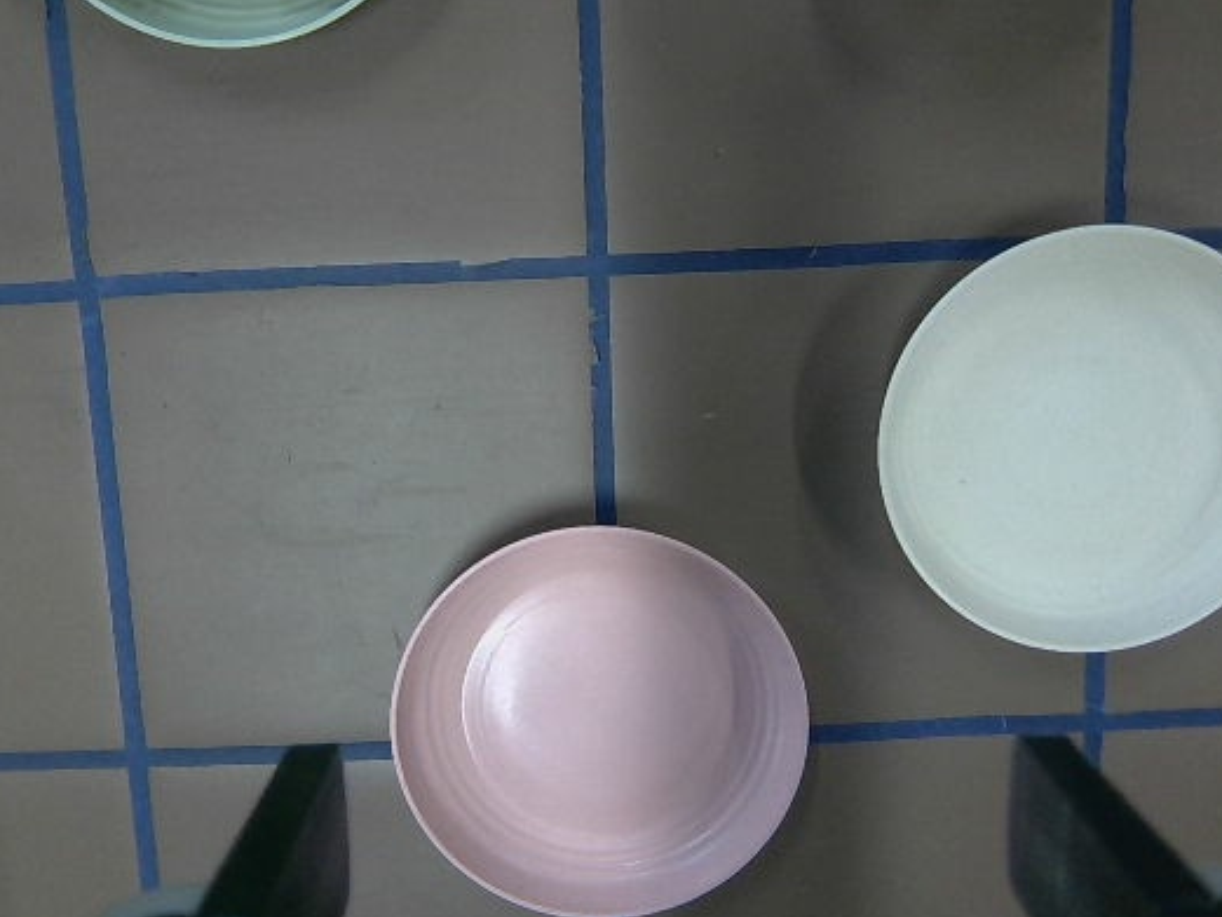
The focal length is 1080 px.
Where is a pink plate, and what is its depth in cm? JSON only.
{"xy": [601, 718], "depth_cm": 54.8}
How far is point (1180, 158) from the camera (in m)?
0.505
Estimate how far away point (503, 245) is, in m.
0.513
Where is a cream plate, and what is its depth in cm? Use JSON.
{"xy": [1096, 437], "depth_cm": 51.8}
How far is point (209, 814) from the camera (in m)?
0.559
